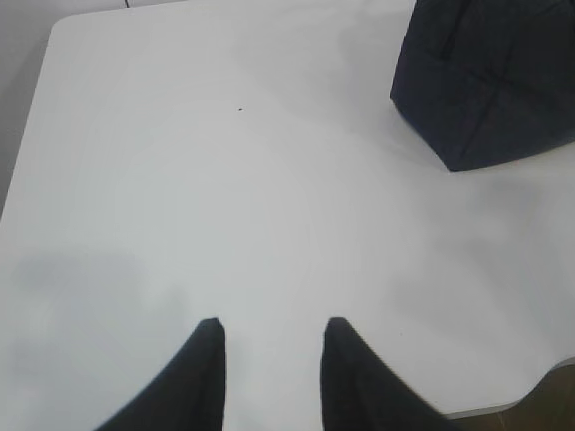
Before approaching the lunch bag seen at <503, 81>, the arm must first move 7.1 inches to the right and 1.5 inches up.
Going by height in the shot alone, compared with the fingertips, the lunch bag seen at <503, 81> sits higher.
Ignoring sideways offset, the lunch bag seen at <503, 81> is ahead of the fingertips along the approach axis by 11.6 inches.
